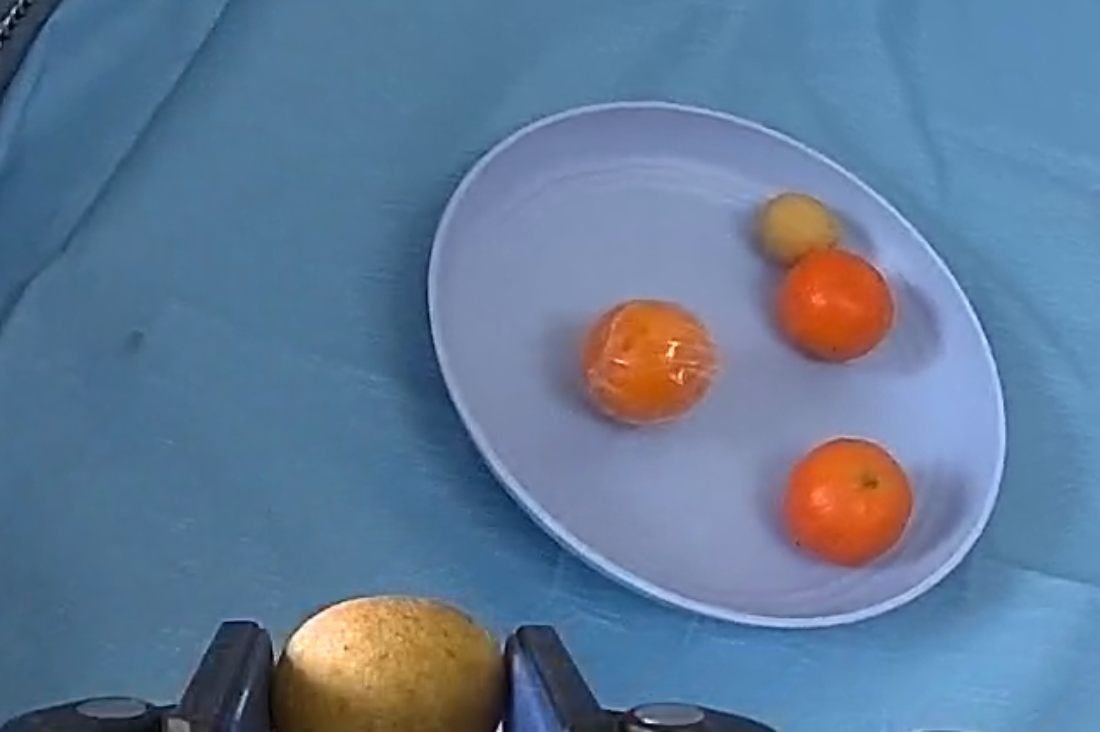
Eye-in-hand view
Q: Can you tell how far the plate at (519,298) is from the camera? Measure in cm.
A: It's roughly 39.4 cm from the lens.
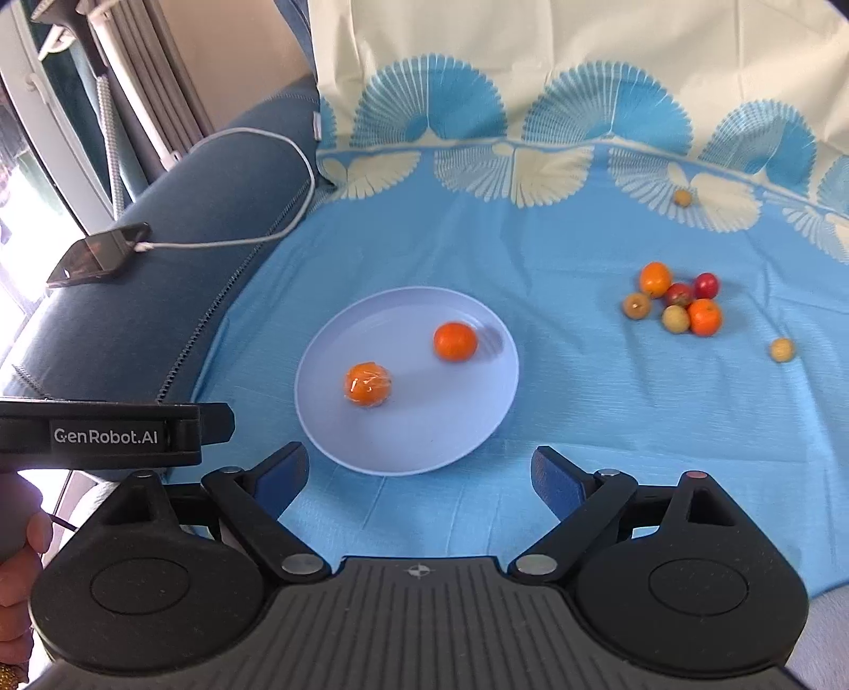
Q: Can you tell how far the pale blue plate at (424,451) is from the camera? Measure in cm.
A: It's roughly 30.6 cm from the lens.
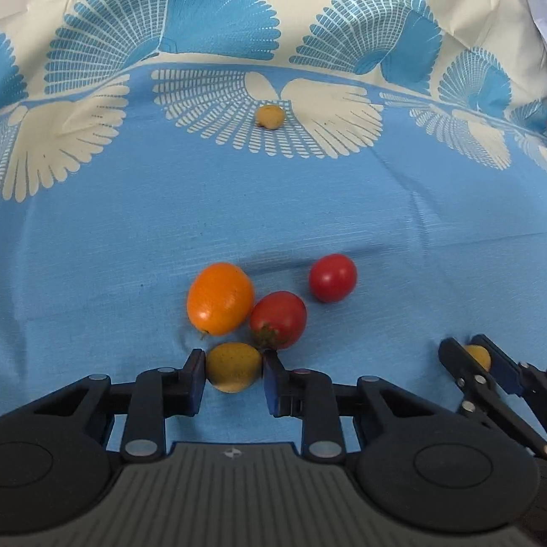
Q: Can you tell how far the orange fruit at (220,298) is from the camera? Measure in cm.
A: It's roughly 15.8 cm from the lens.
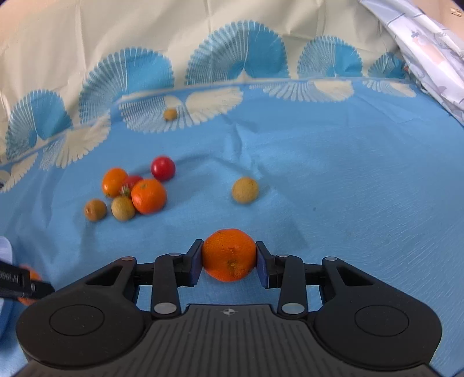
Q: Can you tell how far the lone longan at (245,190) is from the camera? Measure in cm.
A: It's roughly 20.3 cm from the lens.
